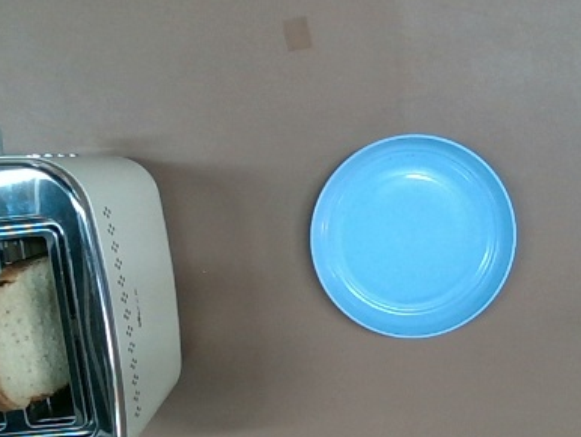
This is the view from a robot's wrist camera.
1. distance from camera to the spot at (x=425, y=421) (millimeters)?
around 596 mm
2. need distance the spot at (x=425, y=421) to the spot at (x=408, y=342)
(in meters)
around 0.087 m
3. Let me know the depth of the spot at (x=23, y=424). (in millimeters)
around 439 mm
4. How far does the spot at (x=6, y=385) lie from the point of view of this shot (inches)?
around 15.8 in
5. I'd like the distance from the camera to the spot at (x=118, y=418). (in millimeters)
around 436 mm
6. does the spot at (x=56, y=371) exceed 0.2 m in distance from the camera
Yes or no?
yes
